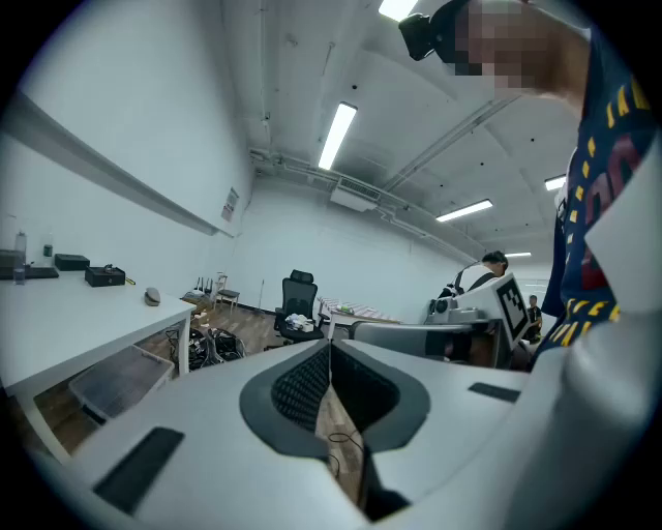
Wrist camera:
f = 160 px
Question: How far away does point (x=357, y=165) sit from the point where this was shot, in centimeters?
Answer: roughly 275.3 centimeters

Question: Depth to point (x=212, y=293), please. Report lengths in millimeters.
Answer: roughly 2208 millimeters

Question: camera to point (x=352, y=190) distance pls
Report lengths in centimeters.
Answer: roughly 283.3 centimeters

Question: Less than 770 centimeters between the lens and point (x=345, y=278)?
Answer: yes

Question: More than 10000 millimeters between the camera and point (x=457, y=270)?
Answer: no

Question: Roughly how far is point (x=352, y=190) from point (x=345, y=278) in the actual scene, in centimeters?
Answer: roughly 191.6 centimeters

